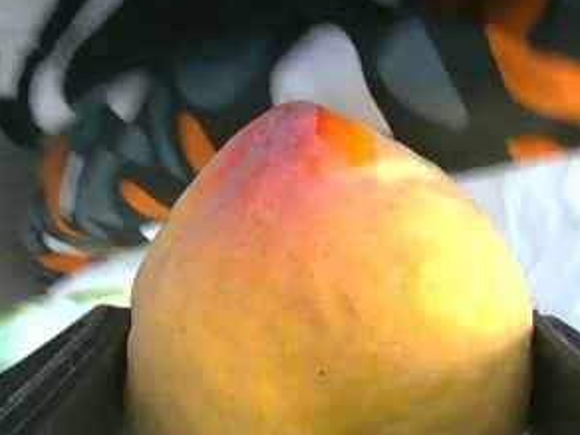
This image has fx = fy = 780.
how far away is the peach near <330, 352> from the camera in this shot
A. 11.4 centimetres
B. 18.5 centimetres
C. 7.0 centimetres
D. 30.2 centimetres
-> A.
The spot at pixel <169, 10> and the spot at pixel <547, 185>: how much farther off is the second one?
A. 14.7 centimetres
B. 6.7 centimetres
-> A.
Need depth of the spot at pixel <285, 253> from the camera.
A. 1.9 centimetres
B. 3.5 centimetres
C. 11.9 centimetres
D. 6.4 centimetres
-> C.
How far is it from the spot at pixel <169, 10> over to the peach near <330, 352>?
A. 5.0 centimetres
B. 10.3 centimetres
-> B.
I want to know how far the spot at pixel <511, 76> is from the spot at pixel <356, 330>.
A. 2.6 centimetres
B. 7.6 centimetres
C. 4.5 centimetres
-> C.
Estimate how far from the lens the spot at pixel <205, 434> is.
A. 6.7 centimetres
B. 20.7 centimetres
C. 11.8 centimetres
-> C.
